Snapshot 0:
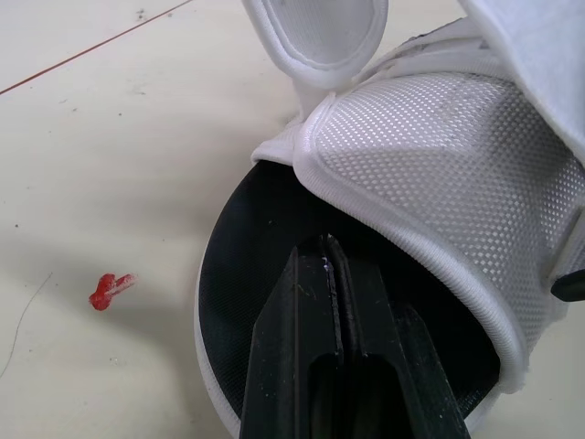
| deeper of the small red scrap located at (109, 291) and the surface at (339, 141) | The small red scrap located at (109, 291). |
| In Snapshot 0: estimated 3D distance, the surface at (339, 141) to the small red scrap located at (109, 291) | 8.2 cm. |
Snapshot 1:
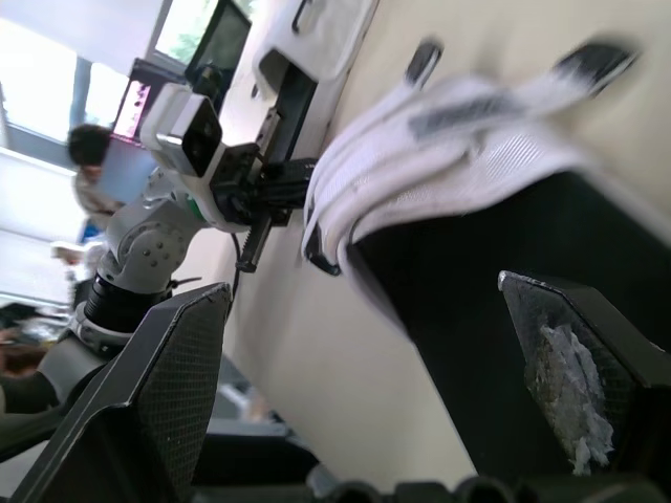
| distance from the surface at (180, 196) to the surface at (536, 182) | 25.6 cm. |
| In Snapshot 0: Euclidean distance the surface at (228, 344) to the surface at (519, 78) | 8.6 cm. |
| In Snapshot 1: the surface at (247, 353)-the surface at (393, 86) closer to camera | The surface at (393, 86). |
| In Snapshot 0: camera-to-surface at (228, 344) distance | 9.3 cm. |
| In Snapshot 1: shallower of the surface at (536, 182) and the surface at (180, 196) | The surface at (536, 182). |
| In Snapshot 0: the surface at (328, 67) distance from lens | 10.1 cm. |
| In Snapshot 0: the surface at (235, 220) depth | 10.9 cm. |
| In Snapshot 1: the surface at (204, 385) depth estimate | 8.4 cm. |
